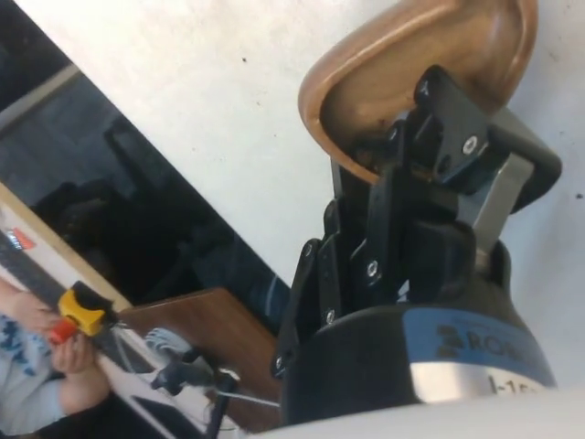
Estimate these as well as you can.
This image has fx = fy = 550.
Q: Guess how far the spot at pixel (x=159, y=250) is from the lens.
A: Close to 128 cm.
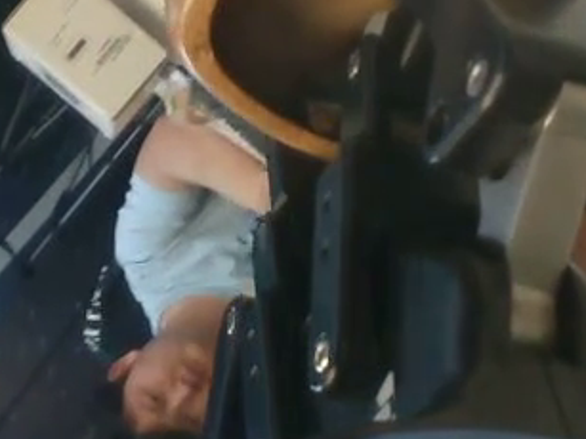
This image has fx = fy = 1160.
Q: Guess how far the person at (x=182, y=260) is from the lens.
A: Close to 182 cm.
